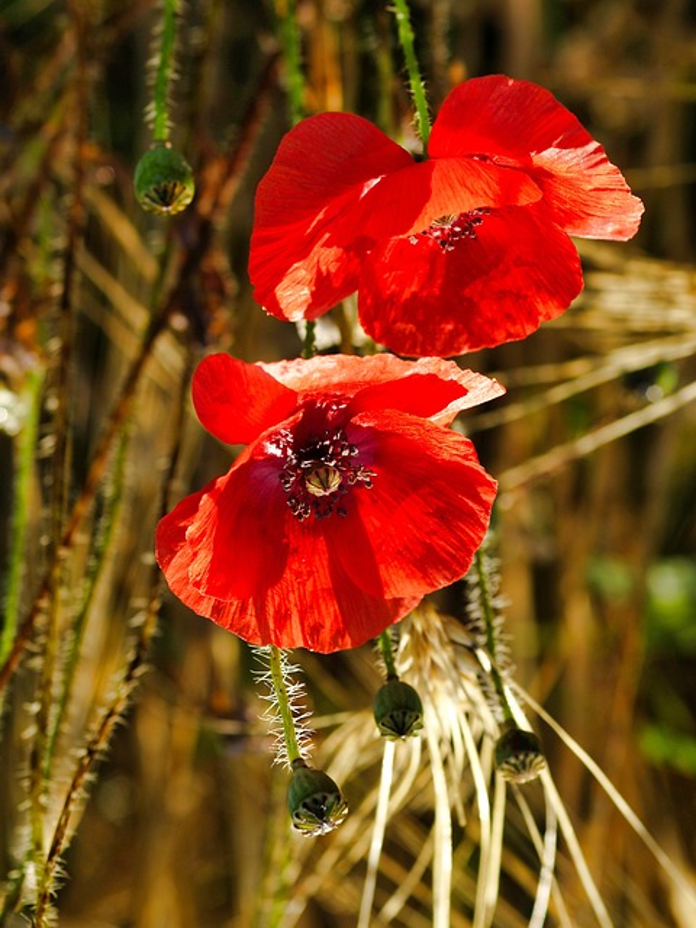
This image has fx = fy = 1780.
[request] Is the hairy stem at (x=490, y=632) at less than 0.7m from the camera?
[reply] yes
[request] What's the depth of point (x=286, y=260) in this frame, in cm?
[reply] Roughly 33.0cm.
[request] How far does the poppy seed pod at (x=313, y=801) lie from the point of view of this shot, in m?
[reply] It's roughly 0.320m from the lens.
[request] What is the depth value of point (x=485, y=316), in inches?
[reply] Roughly 13.5in.
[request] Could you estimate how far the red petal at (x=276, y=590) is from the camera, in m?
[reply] Estimated at 0.343m.
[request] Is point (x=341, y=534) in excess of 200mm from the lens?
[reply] yes
